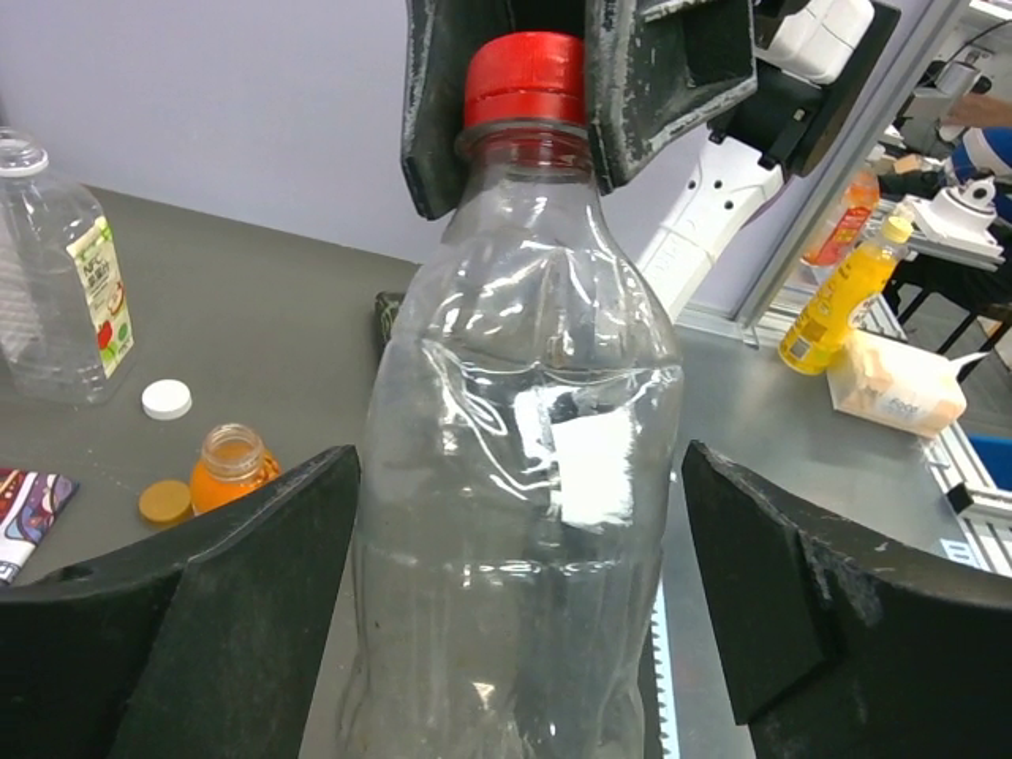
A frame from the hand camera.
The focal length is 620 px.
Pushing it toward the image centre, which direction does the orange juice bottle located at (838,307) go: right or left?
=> Left.
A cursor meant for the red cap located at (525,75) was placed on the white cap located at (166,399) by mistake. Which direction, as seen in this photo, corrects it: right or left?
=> Right.
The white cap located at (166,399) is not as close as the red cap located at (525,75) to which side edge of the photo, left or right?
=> Right.
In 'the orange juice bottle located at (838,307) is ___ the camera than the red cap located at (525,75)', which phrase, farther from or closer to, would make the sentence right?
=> Farther from.
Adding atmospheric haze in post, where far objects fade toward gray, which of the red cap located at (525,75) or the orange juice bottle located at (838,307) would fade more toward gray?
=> The orange juice bottle.
